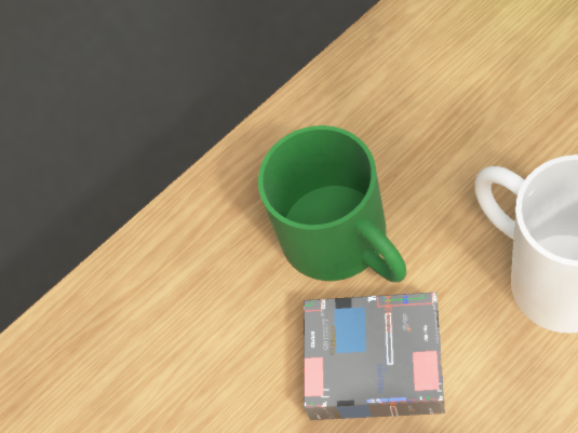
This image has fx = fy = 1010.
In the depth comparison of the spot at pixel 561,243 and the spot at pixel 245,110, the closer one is the spot at pixel 561,243.
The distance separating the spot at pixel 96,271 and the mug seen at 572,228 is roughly 32 cm.
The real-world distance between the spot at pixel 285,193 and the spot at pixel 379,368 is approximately 14 cm.
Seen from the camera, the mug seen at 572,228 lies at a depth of 64 cm.
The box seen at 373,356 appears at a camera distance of 61 cm.
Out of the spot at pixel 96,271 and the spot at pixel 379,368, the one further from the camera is the spot at pixel 96,271.
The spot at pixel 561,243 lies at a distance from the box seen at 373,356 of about 15 cm.
